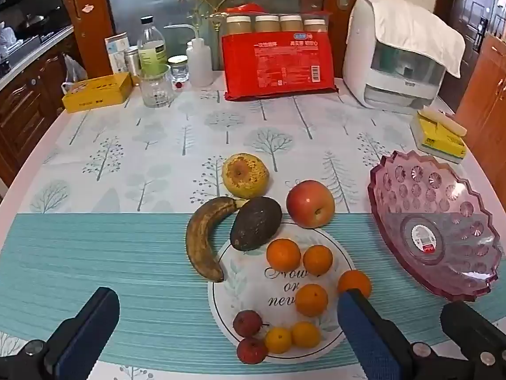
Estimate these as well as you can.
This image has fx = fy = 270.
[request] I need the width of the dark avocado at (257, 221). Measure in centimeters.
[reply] I'd say 5.6 centimeters.
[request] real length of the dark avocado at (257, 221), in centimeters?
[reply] My estimate is 7.9 centimeters.
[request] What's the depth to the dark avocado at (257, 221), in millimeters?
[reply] I'd estimate 347 millimeters.
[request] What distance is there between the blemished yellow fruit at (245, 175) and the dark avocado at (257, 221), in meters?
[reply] 0.080 meters
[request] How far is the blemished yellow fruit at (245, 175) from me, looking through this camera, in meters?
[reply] I'd estimate 0.391 meters.
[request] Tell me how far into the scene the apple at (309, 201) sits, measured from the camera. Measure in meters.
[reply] Somewhere near 0.356 meters.
